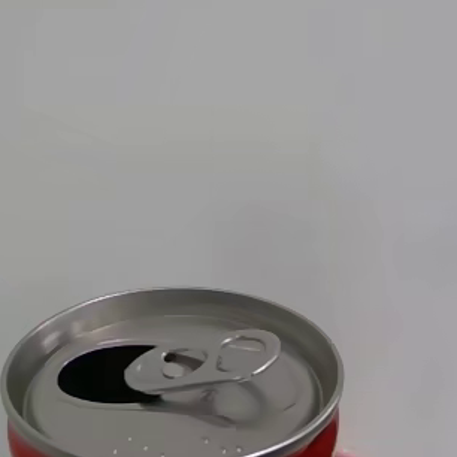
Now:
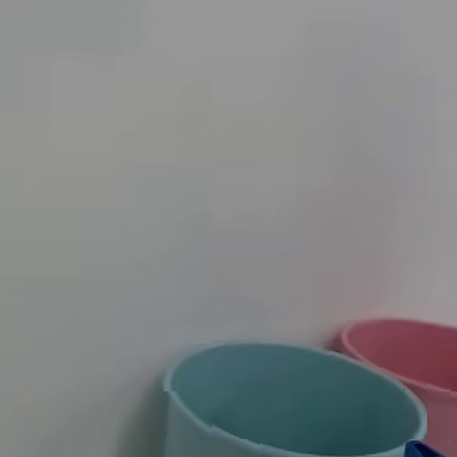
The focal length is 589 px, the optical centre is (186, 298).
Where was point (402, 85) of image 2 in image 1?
[343, 207]
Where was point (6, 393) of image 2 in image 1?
out of view
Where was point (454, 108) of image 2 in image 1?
[398, 234]
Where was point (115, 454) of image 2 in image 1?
out of view
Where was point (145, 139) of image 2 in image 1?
[16, 250]
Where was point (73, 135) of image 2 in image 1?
out of view
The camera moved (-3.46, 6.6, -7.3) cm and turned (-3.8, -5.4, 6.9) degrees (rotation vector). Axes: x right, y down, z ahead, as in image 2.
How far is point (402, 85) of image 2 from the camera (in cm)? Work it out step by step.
In image 1: (343, 207)
Lens distortion: small
With the camera's turn undone = (343, 207) rotated by (3.8, 5.4, -6.9) degrees = (392, 141)
Shift in y = 141 - 85 = 56 px
Pixels from centre = 141 - 298 = -157 px
Depth = (focal length * move down - pixels from centre * move ahead) / shift = (589 * 6.6 - (-157) * (-7.3)) / 56 = (3887.4 - 1146.1) / 56 = 2741.3 / 56 = 49.0 cm
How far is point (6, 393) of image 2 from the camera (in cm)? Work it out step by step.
In image 1: out of view, so can't triangulate
Depth by eye: about 36.8 cm
